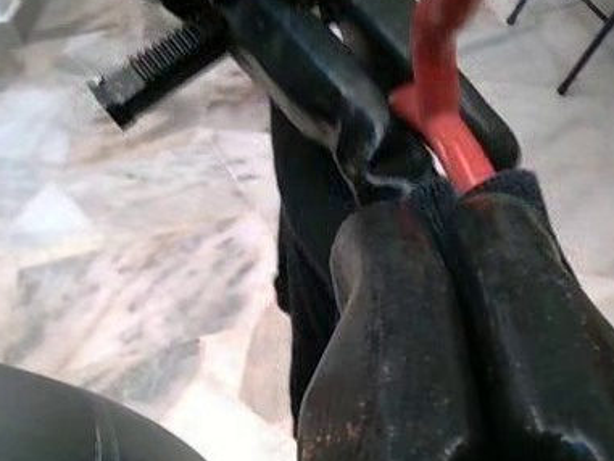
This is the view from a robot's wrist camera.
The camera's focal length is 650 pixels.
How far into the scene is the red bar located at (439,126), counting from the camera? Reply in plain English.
0.104 m from the camera.

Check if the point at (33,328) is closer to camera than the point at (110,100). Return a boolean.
false

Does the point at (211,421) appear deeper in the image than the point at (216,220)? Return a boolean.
false

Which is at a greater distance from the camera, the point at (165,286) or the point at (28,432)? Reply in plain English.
The point at (165,286) is deeper.

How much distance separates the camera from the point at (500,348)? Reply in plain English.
Close to 0.062 m.

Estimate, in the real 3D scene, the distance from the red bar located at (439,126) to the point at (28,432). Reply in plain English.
About 0.298 m apart.

